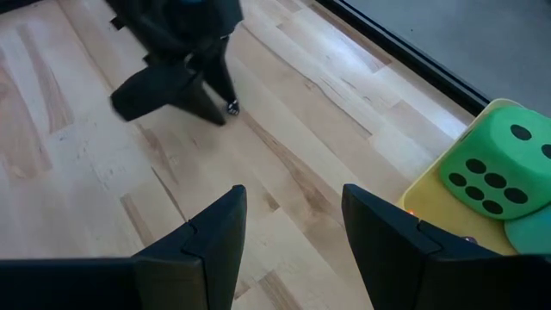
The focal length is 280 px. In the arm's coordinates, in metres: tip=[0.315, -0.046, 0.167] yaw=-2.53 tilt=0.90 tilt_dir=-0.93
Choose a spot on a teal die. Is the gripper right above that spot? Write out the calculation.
Teal die: pixel (496, 166)
Spot straight below the gripper: (293, 271)
Gap right in the image ≈ 0.178 m
Gap up in the image ≈ 0.074 m
Image right, in the arm's axes = (cos(yaw), sin(yaw)) = (cos(-2.53), sin(-2.53)) = (-0.819, -0.574)
Image up, in the arm's axes = (-sin(yaw), cos(yaw)) = (0.574, -0.819)
Move = gap right * image right + gap up * image up = 0.178 * (-0.819, -0.574) + 0.074 * (0.574, -0.819) = (-0.103, -0.163) m
New position = tip + move = (0.315, -0.046) + (-0.103, -0.163) = (0.212, -0.209) m
Distance to move = sqrt((-0.103)^2 + (-0.163)^2) = 0.193 m
Lined up (within 0.02 m)? 0.193 >= 0.02, so no
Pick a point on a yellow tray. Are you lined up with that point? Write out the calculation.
Yellow tray: pixel (427, 201)
Spot straight below the gripper: (293, 271)
Gap right in the image ≈ 0.145 m
Gap up in the image ≈ 0.069 m
Image right, in the arm's axes = (cos(yaw), sin(yaw)) = (cos(-2.53), sin(-2.53)) = (-0.819, -0.574)
Image up, in the arm's axes = (-sin(yaw), cos(yaw)) = (0.574, -0.819)
Move = gap right * image right + gap up * image up = 0.145 * (-0.819, -0.574) + 0.069 * (0.574, -0.819) = (-0.079, -0.140) m
New position = tip + move = (0.315, -0.046) + (-0.079, -0.140) = (0.236, -0.186) m
Distance to move = sqrt((-0.079)^2 + (-0.140)^2) = 0.161 m
Lined up (within 0.02 m)? 0.161 >= 0.02, so no
